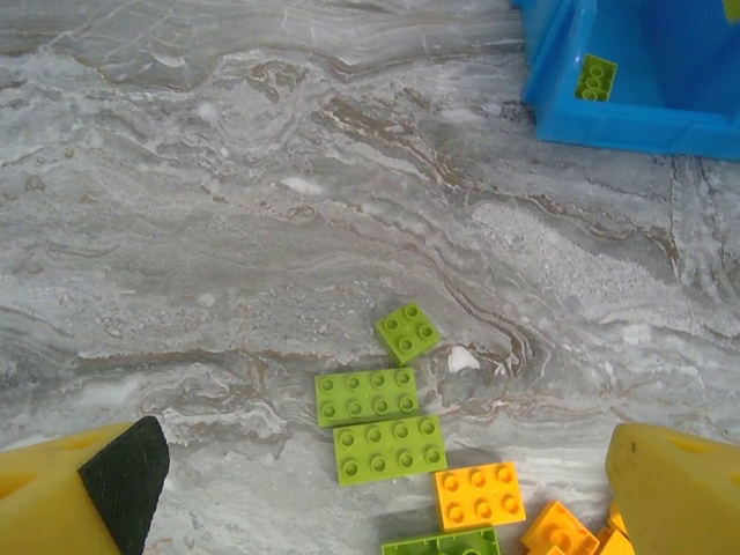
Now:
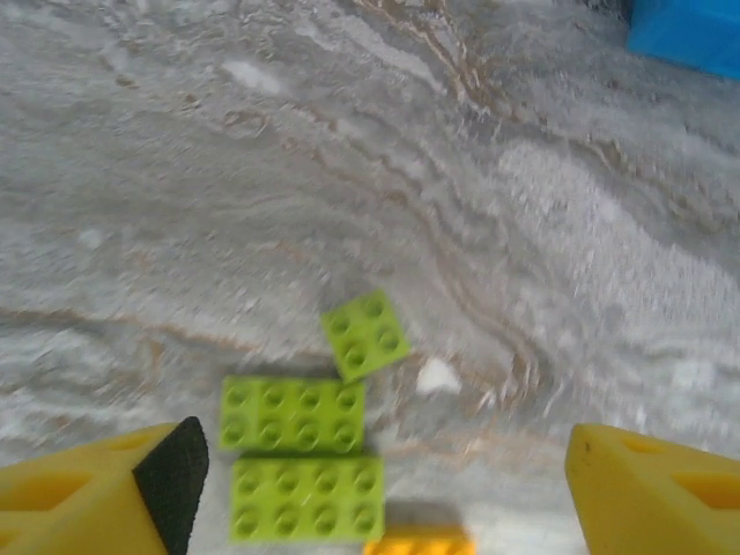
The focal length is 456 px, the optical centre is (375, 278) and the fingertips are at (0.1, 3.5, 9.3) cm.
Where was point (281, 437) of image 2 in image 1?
[363, 409]
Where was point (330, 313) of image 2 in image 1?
[382, 320]
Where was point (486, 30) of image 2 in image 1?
[446, 140]
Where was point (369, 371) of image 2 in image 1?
[415, 355]
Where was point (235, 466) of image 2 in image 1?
[335, 431]
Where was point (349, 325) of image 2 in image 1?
[397, 324]
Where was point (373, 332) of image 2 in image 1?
[414, 326]
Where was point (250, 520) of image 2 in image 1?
[352, 465]
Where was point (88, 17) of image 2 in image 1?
[191, 164]
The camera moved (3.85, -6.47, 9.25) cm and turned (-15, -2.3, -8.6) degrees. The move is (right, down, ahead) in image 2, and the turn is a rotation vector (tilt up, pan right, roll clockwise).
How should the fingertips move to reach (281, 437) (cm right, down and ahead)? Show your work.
In image 1: (363, 409)
Lens distortion: small
Corrected for the turn = (363, 409) rotated by (15, 2.3, 8.6) degrees = (372, 285)
Parallax in y = 285 − 437 = -152 px
Pixels from centre = 285 − 278 = 7 px
Depth = (focal length × move down − pixels from centre × move ahead) / parallax = (456 × (-6.47) − 7 × 9.25) / (-152) = (-2950.32 − 64.75) / (-152) = -3015.07 / (-152) = 19.8 cm
Right of the camera = (x − centre x) × depth / focal length = (281 − 375) × 19.8 / 456 = -4.1 cm
Down from the camera = (y − centre y) × depth / focal length = (437 − 278) × 19.8 / 456 = 6.9 cm
Offset = (right, down, depth) − fingertips = (-4.1, 6.9, 19.8) − (0.1, 3.5, 9.3) = (-4.2, 3.4, 10.5) cm
Between the fingers? no
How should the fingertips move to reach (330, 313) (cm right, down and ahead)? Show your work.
In image 1: (382, 320)
Lens distortion: small
Corrected for the turn = (382, 320) rotated by (15, 2.3, 8.6) degrees = (403, 202)
Parallax in y = 202 − 313 = -111 px
Pixels from centre = 202 − 278 = -76 px
Depth = (focal length × move down − pixels from centre × move ahead) / parallax = (456 × (-6.47) − (-76) × 9.25) / (-111) = (-2950.32 − (-703)) / (-111) = -2247.32 / (-111) = 20.2 cm
Right of the camera = (x − centre x) × depth / focal length = (330 − 375) × 20.2 / 456 = -2.0 cm
Down from the camera = (y − centre y) × depth / focal length = (313 − 278) × 20.2 / 456 = 1.6 cm
Offset = (right, down, depth) − fingertips = (-2.0, 1.6, 20.2) − (0.1, 3.5, 9.3) = (-2.1, -1.9, 10.9) cm
Between the fingers? no
